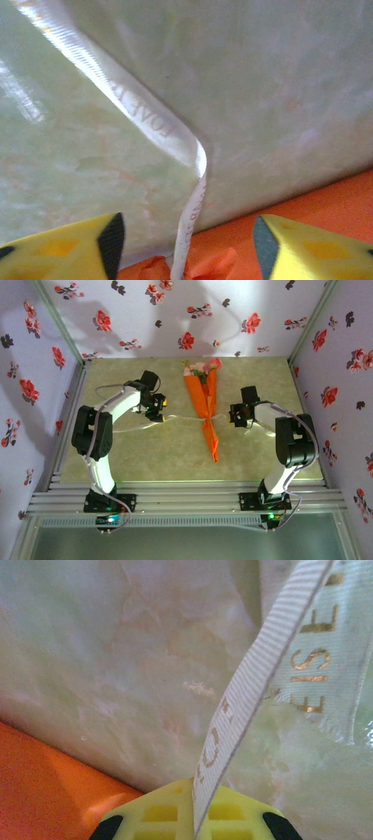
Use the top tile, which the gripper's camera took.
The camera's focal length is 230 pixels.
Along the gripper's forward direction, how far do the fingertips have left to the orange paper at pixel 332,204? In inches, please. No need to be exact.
About 4 inches, forward only.

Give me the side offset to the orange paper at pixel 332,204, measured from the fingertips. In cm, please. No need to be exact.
Should be 13 centimetres to the right.

